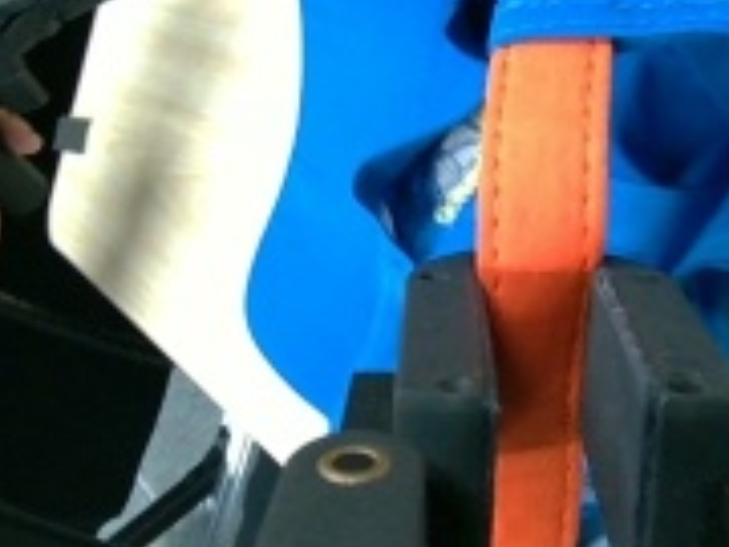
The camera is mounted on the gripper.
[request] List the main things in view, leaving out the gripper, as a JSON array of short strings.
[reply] ["orange strap with stitched edges", "blue fabric", "pale cream panel with a curved edge"]
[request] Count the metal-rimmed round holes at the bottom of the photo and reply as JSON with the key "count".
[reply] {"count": 1}
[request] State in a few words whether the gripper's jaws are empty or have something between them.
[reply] something between them
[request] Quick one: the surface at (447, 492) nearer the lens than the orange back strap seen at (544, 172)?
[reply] Yes.
